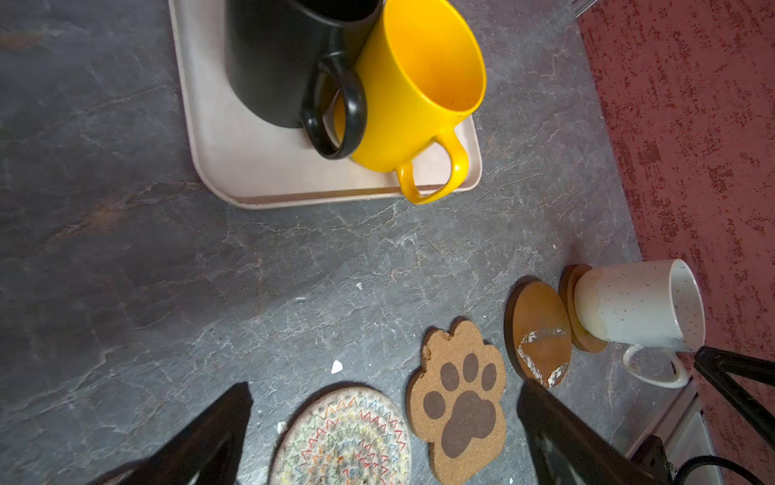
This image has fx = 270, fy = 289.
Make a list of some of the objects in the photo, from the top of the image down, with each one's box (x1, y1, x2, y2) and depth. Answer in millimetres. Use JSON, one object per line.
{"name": "yellow mug", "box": [351, 0, 486, 204], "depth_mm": 175}
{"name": "black mug", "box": [225, 0, 383, 159], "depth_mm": 156}
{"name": "white tray", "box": [169, 0, 482, 209], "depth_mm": 198}
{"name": "white speckled mug", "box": [574, 259, 705, 388], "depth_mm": 275}
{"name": "round brown wooden coaster", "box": [559, 264, 607, 353], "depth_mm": 351}
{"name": "round brown wooden coaster", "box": [505, 280, 572, 388], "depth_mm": 310}
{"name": "paw-shaped cork coaster", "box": [407, 321, 506, 485], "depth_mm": 244}
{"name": "round patterned coaster", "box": [269, 387, 411, 485], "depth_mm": 197}

